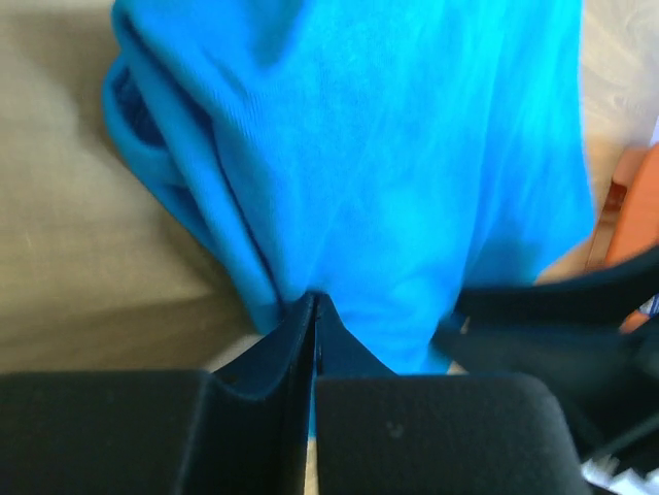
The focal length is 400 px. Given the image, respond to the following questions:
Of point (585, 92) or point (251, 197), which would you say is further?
point (585, 92)

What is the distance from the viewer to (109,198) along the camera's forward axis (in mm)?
100

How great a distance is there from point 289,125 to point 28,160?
61mm

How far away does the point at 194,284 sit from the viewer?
0.404ft

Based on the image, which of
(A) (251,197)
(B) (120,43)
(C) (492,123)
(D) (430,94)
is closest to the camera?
(B) (120,43)

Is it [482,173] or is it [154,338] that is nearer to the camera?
[154,338]

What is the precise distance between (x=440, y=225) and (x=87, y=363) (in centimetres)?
14.3

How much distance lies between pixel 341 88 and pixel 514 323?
6.53 inches

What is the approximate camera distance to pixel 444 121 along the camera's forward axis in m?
0.166

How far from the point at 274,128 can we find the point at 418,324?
11.8cm

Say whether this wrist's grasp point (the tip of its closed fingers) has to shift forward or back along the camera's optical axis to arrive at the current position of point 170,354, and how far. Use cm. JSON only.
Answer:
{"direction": "back", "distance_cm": 2.5}

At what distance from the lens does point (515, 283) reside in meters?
0.236

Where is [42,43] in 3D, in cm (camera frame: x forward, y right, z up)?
(8.3, -6.0, 4.3)

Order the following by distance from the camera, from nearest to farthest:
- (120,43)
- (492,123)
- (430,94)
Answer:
(120,43) < (430,94) < (492,123)

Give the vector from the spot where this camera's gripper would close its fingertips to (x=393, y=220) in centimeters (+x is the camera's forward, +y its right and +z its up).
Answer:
(0.8, 3.0, 3.1)

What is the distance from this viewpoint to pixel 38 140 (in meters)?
0.087

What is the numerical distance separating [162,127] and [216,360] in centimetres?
7.9

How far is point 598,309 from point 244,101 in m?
0.202

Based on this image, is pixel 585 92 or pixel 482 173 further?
pixel 585 92

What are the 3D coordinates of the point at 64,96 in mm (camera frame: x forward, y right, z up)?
(88, -59, 34)

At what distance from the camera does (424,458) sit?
2.9 centimetres

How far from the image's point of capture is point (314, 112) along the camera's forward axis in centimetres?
11.7

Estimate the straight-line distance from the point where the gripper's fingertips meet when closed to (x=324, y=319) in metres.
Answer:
0.034

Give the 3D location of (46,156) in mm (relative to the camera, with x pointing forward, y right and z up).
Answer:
(89, -63, 21)

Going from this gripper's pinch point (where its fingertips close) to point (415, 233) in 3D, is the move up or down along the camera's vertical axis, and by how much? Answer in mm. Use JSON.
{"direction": "up", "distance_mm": 27}

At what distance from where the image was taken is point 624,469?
0.552ft

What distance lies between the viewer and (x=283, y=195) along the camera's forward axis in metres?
0.114
